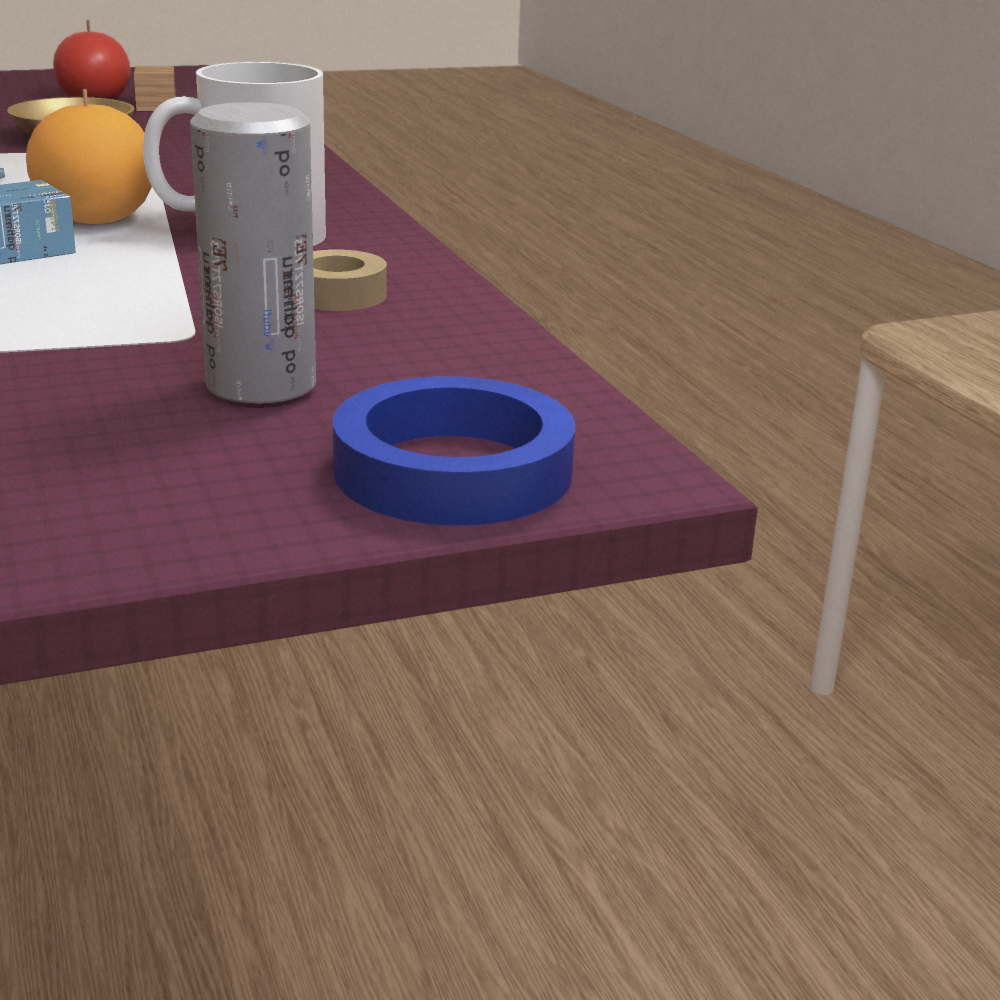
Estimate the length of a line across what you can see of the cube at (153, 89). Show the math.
Real size: about 3.4 cm
Endpoints: (135, 89), (174, 89)
Apparent size = 174 - 135 = 39 px
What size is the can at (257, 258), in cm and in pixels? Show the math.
Real size: about 13.9 cm
Endpoints: (248, 102), (266, 407)
Apparent size = sqrt((266 - 248)^2 + (407 - 102)^2) = 306 px
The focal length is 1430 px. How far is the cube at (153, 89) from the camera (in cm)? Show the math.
Depth = focal length * real size / apparent size = 1430 * 3.4 / 39 = 124.7 cm
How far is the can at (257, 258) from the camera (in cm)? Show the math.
Depth = focal length * real size / apparent size = 1430 * 13.9 / 306 = 65.0 cm
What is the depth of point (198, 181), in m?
0.638
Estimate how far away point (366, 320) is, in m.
0.796
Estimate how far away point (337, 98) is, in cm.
500.5
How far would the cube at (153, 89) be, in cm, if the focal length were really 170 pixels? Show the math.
Depth = focal length * real size / apparent size = 170 * 3.4 / 39 = 14.8 cm
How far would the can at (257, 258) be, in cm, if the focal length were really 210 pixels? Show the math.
Depth = focal length * real size / apparent size = 210 * 13.9 / 306 = 9.5 cm
